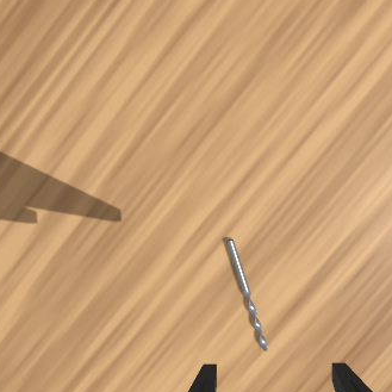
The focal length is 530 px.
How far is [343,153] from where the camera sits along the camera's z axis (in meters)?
0.216

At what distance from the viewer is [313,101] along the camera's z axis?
214 mm

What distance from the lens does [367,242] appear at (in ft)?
0.727

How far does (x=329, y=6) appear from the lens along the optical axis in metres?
0.208

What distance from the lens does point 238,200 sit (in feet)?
0.726

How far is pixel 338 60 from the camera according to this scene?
0.211m

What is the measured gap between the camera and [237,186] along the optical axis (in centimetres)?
22.0

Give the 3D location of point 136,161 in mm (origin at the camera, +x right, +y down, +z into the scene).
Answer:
(-24, -14, 220)

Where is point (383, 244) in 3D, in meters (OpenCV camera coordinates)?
(0.079, 0.021, 0.221)

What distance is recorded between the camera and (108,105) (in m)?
0.218

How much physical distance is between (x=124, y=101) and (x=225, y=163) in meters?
0.048

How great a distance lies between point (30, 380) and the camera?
0.236 m

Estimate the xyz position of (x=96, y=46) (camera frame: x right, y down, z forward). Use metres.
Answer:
(-0.040, -0.059, 0.214)
